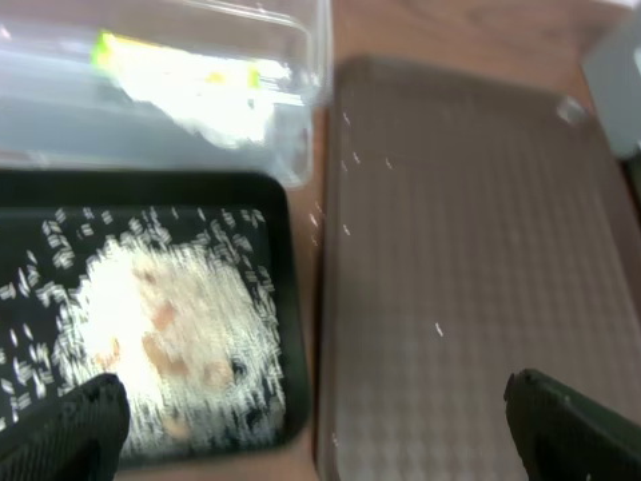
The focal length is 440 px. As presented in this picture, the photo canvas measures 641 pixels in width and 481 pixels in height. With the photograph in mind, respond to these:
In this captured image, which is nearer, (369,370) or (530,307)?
(369,370)

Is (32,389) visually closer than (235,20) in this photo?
Yes

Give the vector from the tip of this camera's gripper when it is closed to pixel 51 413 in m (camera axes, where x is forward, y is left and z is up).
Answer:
(-0.023, 0.043, 0.005)

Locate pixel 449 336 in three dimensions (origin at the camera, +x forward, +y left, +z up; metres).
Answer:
(0.334, -0.099, -0.074)

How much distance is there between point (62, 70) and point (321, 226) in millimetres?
203

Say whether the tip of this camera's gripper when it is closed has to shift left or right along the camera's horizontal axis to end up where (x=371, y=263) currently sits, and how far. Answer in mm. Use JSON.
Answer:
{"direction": "right", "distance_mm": 43}

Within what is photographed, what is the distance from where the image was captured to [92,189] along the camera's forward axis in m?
0.303

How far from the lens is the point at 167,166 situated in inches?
12.62

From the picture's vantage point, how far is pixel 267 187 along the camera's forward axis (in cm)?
32.8

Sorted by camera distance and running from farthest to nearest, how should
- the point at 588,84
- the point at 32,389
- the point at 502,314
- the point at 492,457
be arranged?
the point at 588,84 > the point at 502,314 > the point at 492,457 > the point at 32,389

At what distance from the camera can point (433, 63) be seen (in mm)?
469

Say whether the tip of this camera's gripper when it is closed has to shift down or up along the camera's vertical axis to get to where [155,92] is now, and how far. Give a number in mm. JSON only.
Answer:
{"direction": "up", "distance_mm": 121}

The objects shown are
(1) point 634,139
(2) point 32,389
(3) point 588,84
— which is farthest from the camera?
(3) point 588,84

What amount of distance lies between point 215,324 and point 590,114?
1.502 ft

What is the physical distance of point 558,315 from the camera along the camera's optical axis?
1.198ft

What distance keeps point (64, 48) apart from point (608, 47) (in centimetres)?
57.1

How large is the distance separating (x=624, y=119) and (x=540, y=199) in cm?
15.3

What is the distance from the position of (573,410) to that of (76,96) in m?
0.290

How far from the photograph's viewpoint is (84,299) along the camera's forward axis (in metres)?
0.283

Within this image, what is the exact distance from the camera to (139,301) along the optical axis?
0.287 meters

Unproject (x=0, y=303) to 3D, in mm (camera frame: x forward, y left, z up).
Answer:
(272, 205, -41)

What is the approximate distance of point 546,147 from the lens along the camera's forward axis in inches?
17.76

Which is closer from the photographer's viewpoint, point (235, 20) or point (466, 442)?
point (466, 442)

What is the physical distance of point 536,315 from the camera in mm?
360

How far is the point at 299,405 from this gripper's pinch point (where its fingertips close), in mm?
194

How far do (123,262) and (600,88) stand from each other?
0.538 m

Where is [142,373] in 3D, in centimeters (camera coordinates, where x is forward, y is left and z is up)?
(27.2, 11.3, -8.4)
